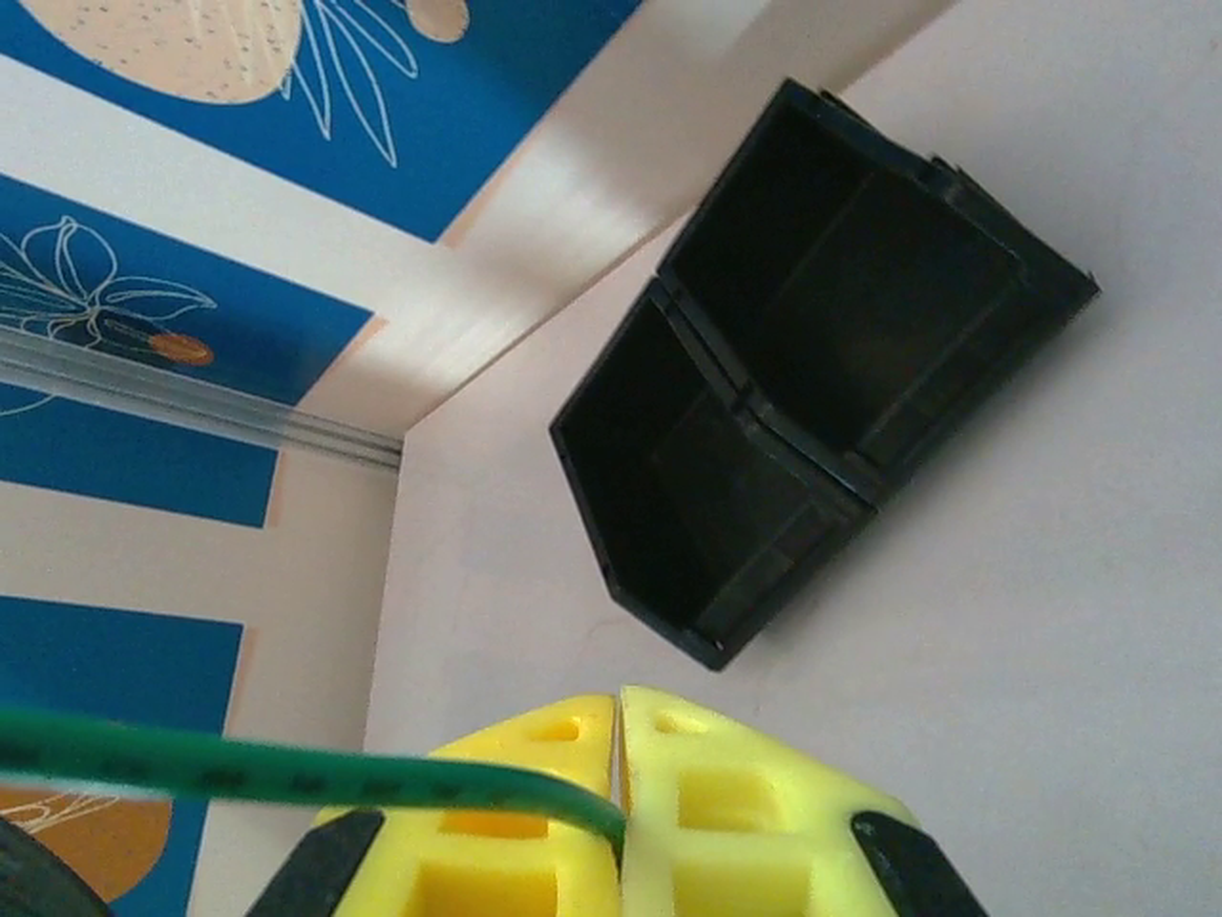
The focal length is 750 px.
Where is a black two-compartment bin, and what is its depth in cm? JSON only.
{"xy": [846, 295], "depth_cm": 40.7}
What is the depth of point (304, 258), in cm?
63.1
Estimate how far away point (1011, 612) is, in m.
0.30
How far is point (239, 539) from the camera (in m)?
0.84
